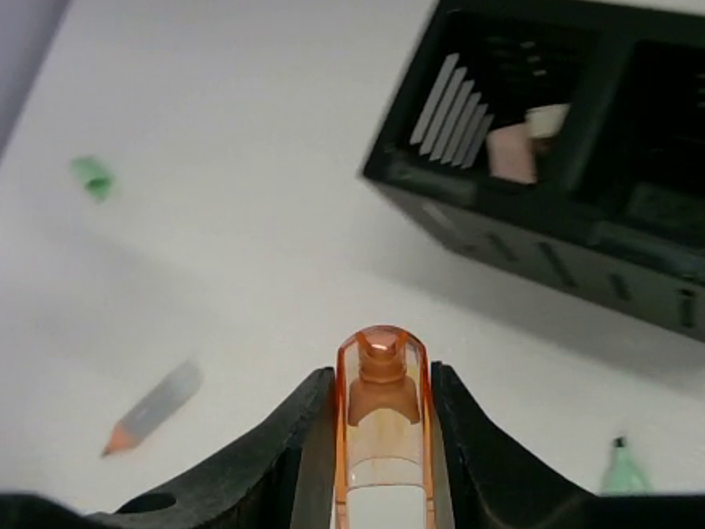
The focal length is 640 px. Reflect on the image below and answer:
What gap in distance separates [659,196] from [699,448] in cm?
14.1

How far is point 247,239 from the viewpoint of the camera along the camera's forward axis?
498 millimetres

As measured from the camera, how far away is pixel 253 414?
1.481 ft

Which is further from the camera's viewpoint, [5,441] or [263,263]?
[5,441]

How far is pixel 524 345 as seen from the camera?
374 millimetres

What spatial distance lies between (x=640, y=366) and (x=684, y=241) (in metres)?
0.135

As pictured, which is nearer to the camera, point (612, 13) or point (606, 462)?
point (612, 13)

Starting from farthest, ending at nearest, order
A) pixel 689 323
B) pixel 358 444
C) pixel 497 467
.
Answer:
pixel 689 323 > pixel 358 444 > pixel 497 467

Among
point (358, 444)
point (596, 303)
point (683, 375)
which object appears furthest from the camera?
point (596, 303)

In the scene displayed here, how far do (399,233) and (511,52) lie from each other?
0.153 m

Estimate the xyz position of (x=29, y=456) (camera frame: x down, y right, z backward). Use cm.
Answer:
(16.2, -27.1, -54.5)

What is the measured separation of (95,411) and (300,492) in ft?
1.593

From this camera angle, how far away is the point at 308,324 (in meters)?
0.450

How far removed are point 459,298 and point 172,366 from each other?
0.235 m

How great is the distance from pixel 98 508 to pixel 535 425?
0.346 meters

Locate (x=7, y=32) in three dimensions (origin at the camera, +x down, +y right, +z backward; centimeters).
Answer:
(-23.4, -34.9, -68.2)

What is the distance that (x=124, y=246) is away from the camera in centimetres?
56.0

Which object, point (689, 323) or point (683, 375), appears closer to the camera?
point (689, 323)

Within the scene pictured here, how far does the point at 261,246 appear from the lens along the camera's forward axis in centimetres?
48.9

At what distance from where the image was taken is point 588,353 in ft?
1.165

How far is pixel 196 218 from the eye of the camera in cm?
52.9

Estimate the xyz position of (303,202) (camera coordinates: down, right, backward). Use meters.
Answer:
(-0.046, -0.036, -0.482)

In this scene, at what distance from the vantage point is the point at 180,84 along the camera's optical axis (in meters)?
0.583
